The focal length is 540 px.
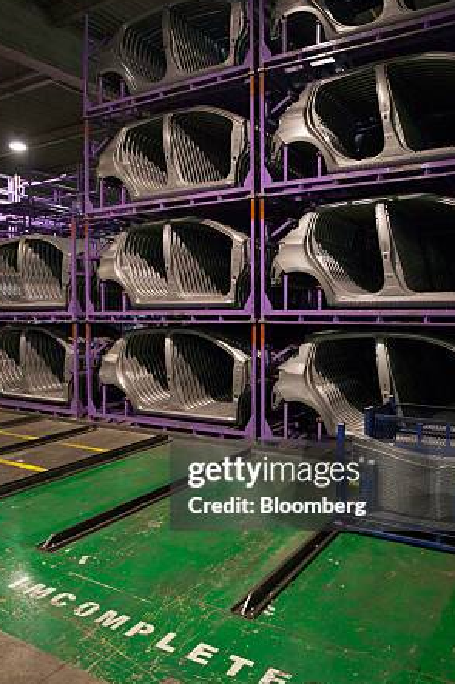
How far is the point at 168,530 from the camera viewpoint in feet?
13.4

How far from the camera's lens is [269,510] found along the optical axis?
444 cm

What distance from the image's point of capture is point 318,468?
17.1 feet

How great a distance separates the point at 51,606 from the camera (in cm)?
304

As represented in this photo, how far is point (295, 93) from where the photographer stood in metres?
6.49

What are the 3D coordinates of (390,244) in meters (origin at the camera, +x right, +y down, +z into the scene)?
(1.59, -0.95, 5.18)

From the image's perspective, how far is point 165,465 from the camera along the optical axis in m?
5.71

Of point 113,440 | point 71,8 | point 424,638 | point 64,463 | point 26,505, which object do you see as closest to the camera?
point 424,638

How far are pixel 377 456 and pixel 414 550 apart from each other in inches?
26.5

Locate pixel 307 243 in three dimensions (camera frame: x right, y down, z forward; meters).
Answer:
(0.84, -1.03, 5.59)

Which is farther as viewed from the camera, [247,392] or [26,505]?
[247,392]

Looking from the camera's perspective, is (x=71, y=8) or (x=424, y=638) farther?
(x=71, y=8)

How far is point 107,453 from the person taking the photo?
19.6ft

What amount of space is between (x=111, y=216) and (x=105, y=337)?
2085 mm

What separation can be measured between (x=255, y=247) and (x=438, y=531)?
371cm

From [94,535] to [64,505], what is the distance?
2.33 feet

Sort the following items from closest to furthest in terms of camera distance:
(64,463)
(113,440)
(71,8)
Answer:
(64,463) < (113,440) < (71,8)

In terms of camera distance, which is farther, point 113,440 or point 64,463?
point 113,440

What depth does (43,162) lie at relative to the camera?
18.6m

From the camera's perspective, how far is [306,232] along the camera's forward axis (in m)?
5.62

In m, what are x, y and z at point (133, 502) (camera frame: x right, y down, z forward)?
(-0.77, 1.32, 4.51)

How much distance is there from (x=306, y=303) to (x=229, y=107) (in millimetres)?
2899

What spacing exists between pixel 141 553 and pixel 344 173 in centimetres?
406
